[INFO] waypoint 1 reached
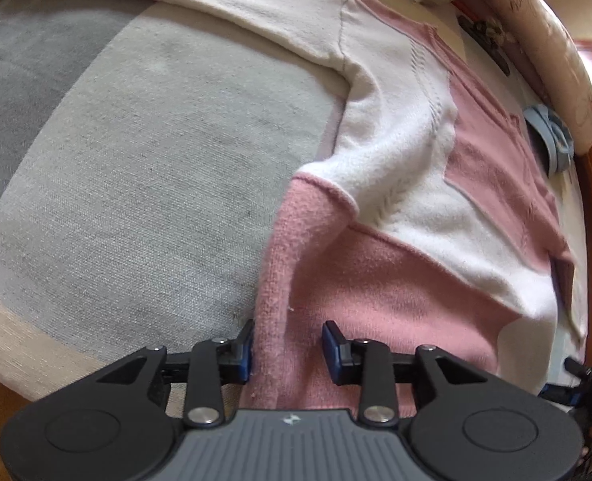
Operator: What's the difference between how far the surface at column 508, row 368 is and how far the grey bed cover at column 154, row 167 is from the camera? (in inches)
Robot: 4.0
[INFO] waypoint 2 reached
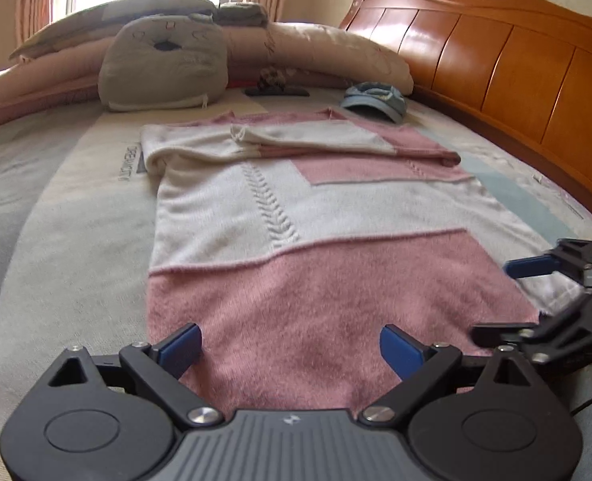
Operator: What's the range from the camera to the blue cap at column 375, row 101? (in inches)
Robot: 25.2
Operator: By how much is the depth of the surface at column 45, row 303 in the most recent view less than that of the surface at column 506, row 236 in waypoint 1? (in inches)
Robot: 5.0
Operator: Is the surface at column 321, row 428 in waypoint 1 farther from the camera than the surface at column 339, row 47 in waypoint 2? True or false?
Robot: False.
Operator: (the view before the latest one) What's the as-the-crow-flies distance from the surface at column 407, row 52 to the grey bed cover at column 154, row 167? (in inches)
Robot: 11.4
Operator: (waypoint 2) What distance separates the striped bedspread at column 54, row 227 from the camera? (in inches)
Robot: 8.1
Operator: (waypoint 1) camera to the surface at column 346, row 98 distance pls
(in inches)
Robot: 8.3
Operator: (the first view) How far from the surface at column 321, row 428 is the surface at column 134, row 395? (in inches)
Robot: 1.8
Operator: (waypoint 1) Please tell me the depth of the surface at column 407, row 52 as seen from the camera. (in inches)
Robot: 10.5
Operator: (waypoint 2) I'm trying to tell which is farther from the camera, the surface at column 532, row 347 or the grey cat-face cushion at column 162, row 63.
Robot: grey cat-face cushion at column 162, row 63
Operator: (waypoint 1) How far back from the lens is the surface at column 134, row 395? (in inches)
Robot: 2.4
